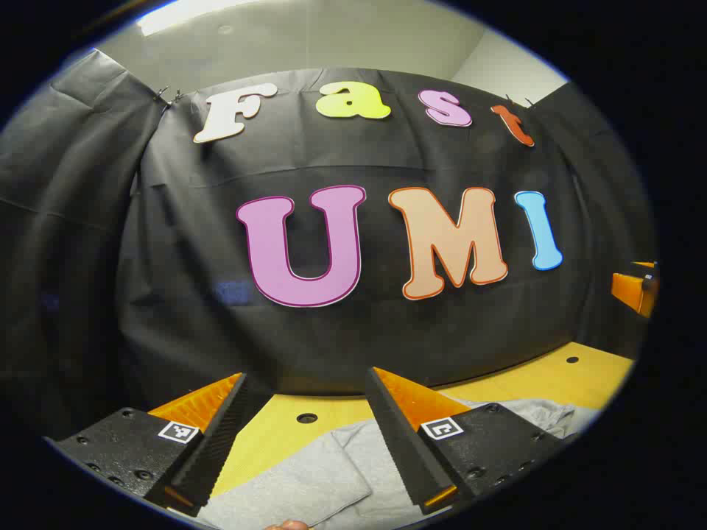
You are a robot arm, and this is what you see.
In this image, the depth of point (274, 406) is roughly 53 cm.
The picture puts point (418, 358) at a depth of 58 cm.
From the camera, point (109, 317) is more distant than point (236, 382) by 26 cm.
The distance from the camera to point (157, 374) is 44 cm.
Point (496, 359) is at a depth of 57 cm.
